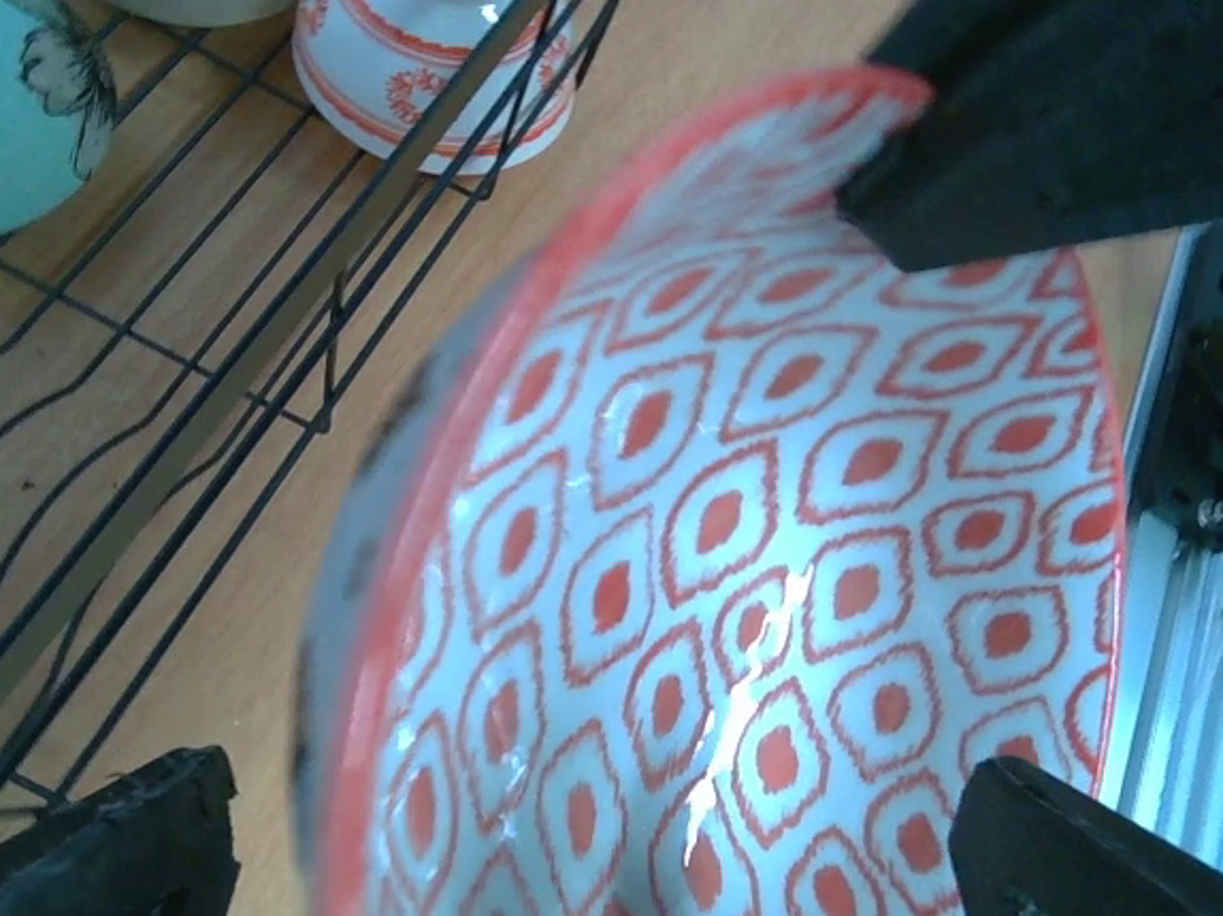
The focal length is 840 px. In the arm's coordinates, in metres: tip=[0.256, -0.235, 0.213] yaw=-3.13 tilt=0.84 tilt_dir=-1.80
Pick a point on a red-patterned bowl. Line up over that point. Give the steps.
Red-patterned bowl: at (748, 544)
Spot straight below the gripper: (567, 801)
Error right in the picture ≈ 0.027 m
Error up in the picture ≈ 0.037 m
Picture right, in the arm's axes = (cos(yaw), sin(yaw)) = (cos(-3.13), sin(-3.13)) = (-1.000, -0.012)
Picture up, in the arm's axes = (-sin(yaw), cos(yaw)) = (0.012, -1.000)
Move = error right * picture right + error up * picture up = 0.027 * (-1.000, -0.012) + 0.037 * (0.012, -1.000) = (-0.027, -0.037) m
Goal = tip + move = (0.256, -0.235) + (-0.027, -0.037) = (0.229, -0.272) m
Length of the move = sqrt((-0.027)^2 + (-0.037)^2) = 0.046 m
Lined up to begin with (within 0.02 m)? 0.046 >= 0.02, so no
